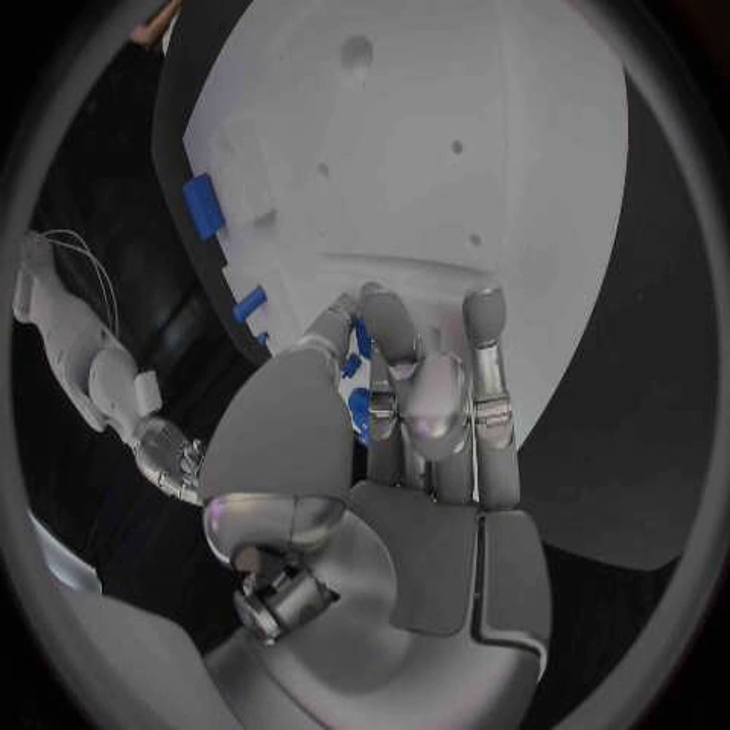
Question: The spot at (318, 148) and the spot at (221, 399): which one is nearer to the camera?
Answer: the spot at (318, 148)

Question: The spot at (418, 152) and the spot at (393, 257): which one is nearer to the camera?
Answer: the spot at (418, 152)

Question: The spot at (488, 244) and the spot at (352, 256): which one is nearer to the camera?
Answer: the spot at (488, 244)

Question: From the spot at (393, 257), how far is the spot at (418, 152)?
Answer: 48 mm

